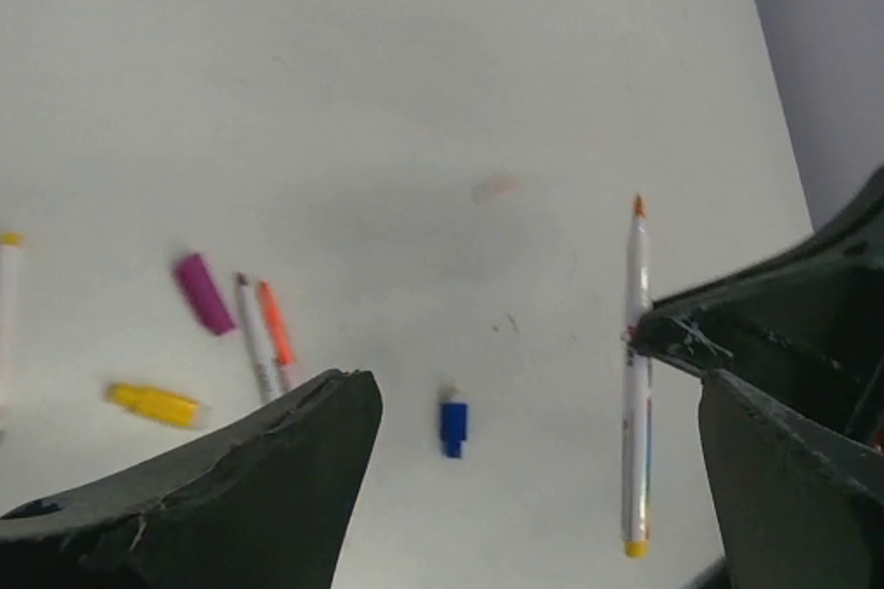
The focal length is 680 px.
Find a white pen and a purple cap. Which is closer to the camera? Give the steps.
White pen: at (637, 373), depth ≈ 24.3 cm
Purple cap: at (193, 276), depth ≈ 32.5 cm
Depths: 24.3 < 32.5
Closer: white pen
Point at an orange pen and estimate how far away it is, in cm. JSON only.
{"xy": [286, 359], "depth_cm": 35.1}
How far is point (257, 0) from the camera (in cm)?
38.0
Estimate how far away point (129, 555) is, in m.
0.06
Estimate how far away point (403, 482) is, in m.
0.39
